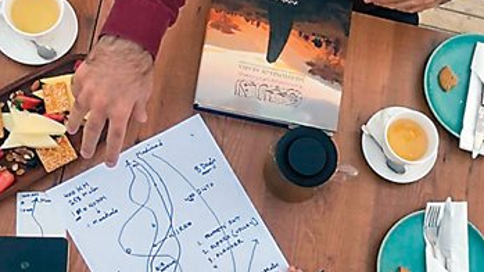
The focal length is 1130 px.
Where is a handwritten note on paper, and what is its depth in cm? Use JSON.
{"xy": [176, 256], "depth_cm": 180.9}
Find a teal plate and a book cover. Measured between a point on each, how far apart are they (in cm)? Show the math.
Teal plate: at (413, 260), depth ≈ 187.4 cm
Book cover: at (273, 53), depth ≈ 186.7 cm
Offset across the image ≈ 41.3 cm
Depth offset = 187.4 - 186.7 = 0.7 cm
Straight-line distance = √(offset across the image² + depth offset²) = √(41.3² + 0.7²) = 41.3 cm
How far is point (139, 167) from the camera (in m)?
1.830
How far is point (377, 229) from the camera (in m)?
1.880
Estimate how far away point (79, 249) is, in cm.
178.9
